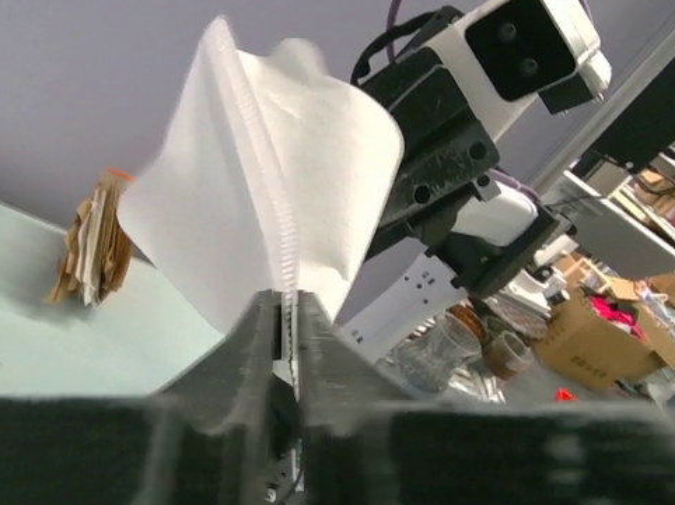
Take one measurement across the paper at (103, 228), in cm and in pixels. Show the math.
Actual span: about 18.6 cm
Opposite edges: (81, 302), (121, 172)
Span in pixels = sqrt((121 - 81)^2 + (302 - 172)^2) = 136 px
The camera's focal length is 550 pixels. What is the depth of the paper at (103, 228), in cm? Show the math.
Distance from the camera = focal length * actual span / span in pixels = 550 * 18.6 / 136 = 75.2 cm
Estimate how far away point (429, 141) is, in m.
0.250
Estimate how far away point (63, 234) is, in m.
0.823
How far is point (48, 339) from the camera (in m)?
0.669
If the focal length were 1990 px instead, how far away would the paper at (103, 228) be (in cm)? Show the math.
Distance from the camera = focal length * actual span / span in pixels = 1990 * 18.6 / 136 = 272.2 cm
